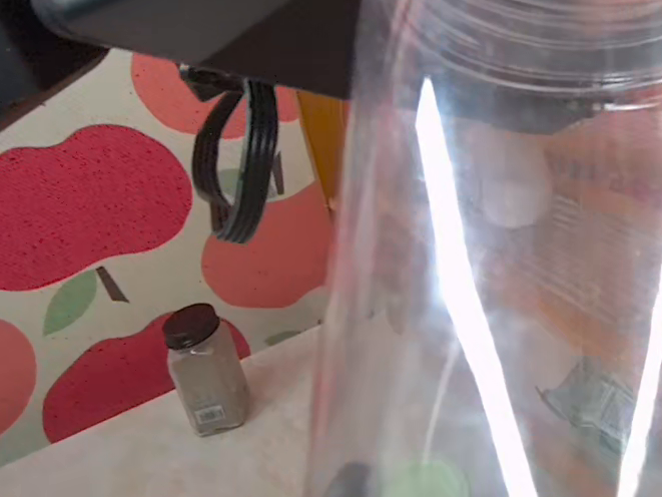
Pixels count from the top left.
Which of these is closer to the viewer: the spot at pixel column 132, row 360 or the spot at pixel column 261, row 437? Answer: spot at pixel column 261, row 437
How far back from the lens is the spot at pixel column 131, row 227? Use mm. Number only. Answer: 785
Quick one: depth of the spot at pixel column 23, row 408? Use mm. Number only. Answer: 839
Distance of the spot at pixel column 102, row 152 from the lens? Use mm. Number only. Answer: 747
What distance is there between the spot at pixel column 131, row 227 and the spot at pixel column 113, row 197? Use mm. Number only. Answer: 35
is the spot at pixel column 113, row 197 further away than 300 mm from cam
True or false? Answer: True.
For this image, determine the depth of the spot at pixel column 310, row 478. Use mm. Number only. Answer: 85
